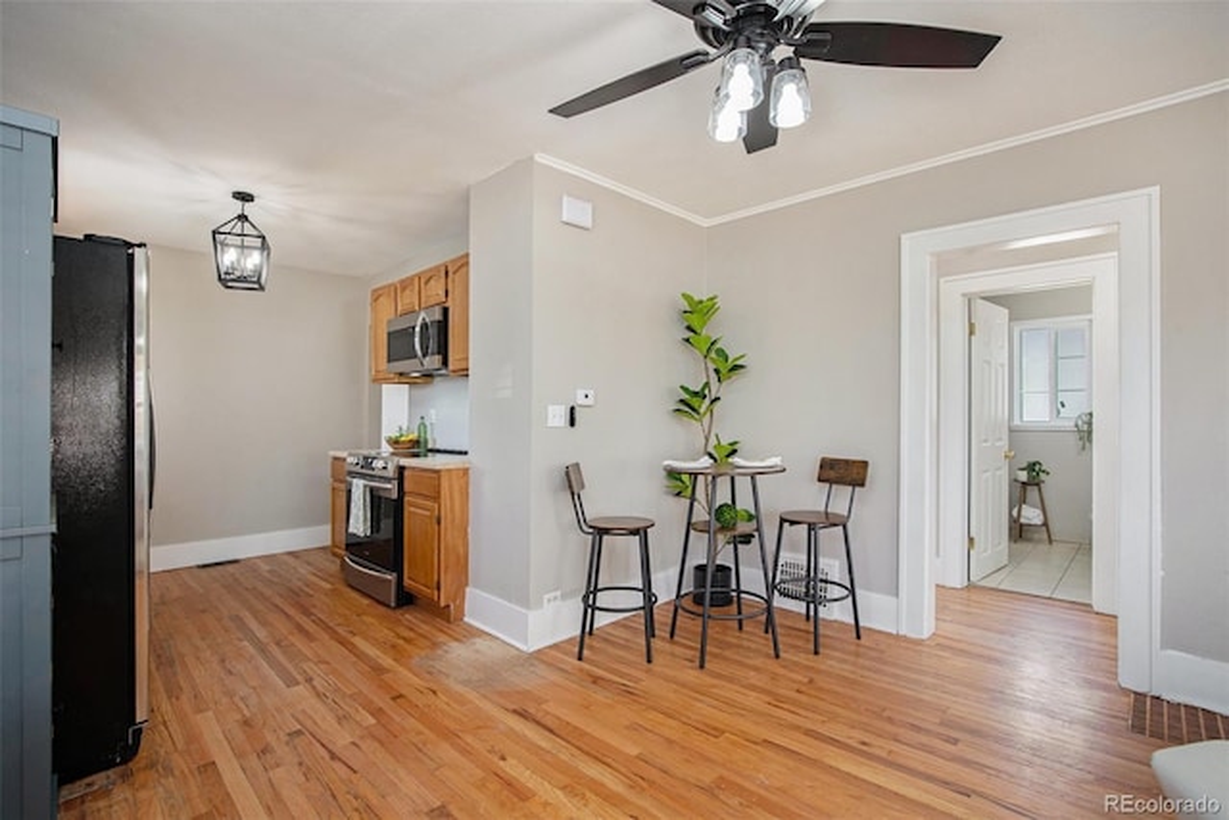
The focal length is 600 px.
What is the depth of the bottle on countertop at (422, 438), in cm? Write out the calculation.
Opposite edges: (422, 416), (424, 455)
Physical size: about 29.8 cm
Size in the image = sqrt((424 - 422)^2 + (455 - 416)^2) = 39 px
Distance = focal length * physical size / size in the image = 600 * 29.8 / 39 = 458.5 cm
